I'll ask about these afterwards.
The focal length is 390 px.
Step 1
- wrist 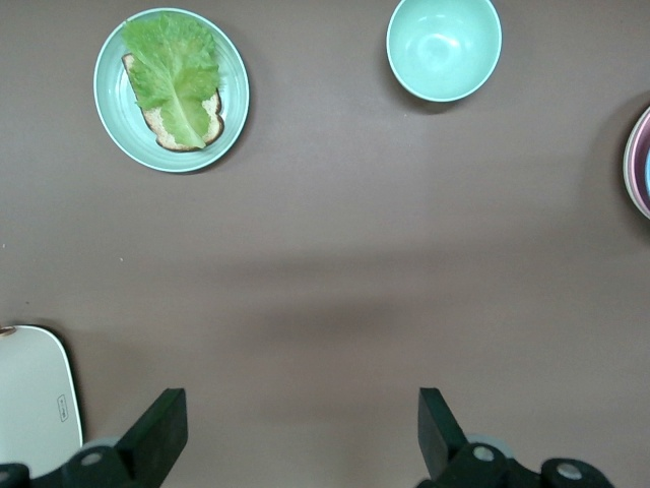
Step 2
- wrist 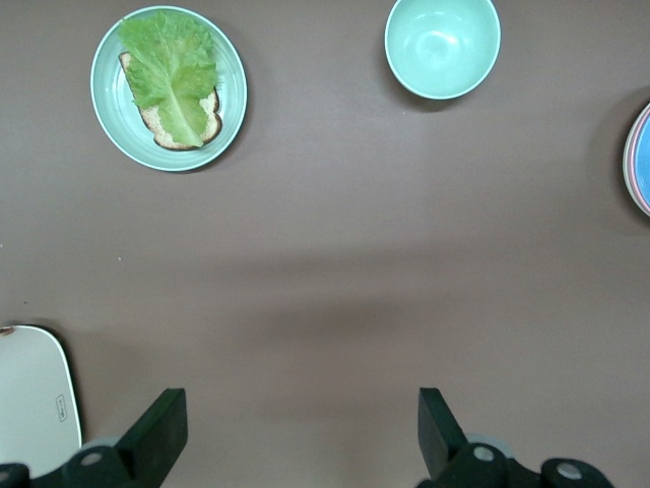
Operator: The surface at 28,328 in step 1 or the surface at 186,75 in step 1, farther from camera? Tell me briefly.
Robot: The surface at 28,328 in step 1 lies farther out.
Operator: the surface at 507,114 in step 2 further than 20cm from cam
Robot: Yep.
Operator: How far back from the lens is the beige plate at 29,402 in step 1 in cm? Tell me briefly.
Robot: It's 50.6cm away.
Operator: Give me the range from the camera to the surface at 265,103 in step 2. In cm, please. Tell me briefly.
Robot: Close to 52.5cm.
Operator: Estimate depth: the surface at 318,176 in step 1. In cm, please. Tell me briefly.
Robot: It's 54.1cm away.
